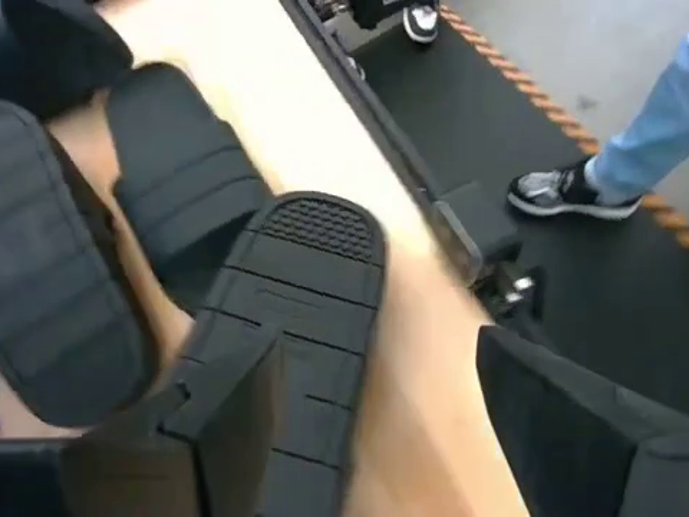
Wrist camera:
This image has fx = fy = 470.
The distance between the lens and the sole-up slide at (5, 246) is 28.1cm.
Measured from the camera, the farther of the spot at pixel (563, 300) and the spot at pixel (448, 263) is the spot at pixel (563, 300).
From the lens, the spot at pixel (177, 89) is about 33.9cm away.
A string stretched from the sole-up slide at (5, 246) to the spot at pixel (448, 263) would measure 27.5cm.
In terms of distance to the camera, between the spot at pixel (160, 247) and the spot at pixel (626, 263) the larger belongs to the spot at pixel (626, 263).
Looking through the camera, the spot at pixel (616, 243) is about 104.8cm away.
